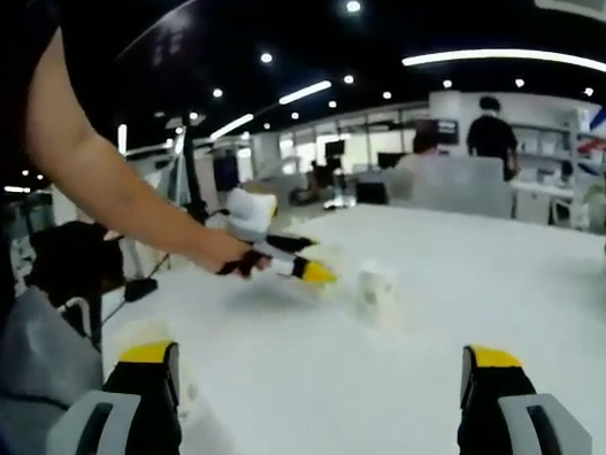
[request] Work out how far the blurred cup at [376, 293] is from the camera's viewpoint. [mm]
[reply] 310 mm
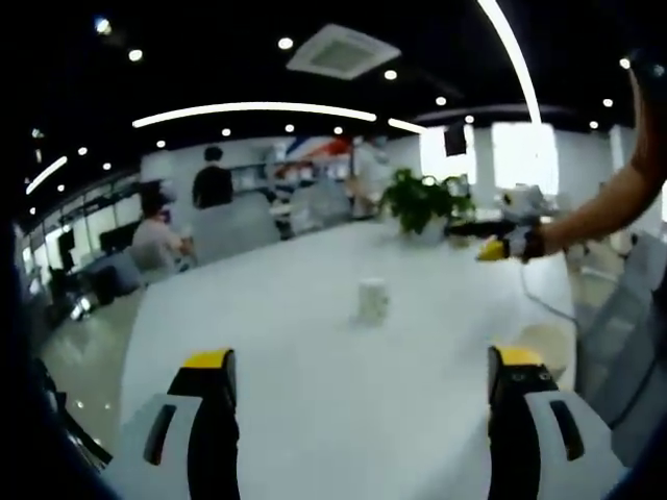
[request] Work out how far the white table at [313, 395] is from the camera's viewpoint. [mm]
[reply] 259 mm
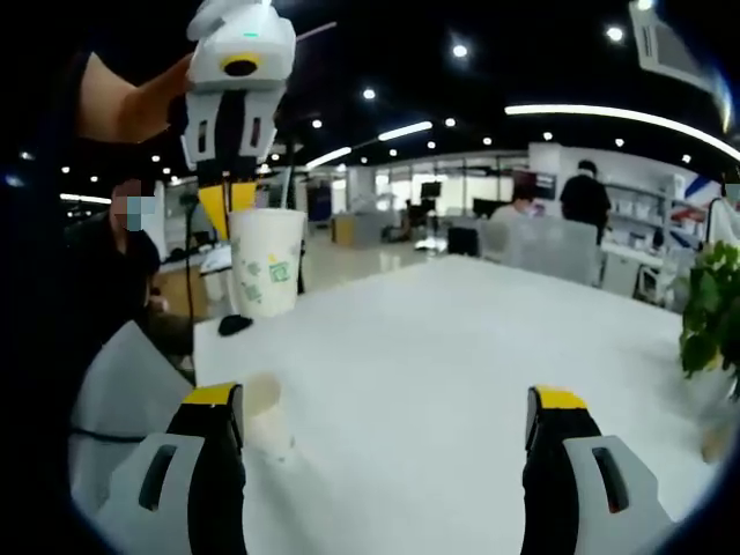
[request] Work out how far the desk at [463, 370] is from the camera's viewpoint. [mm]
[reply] 393 mm
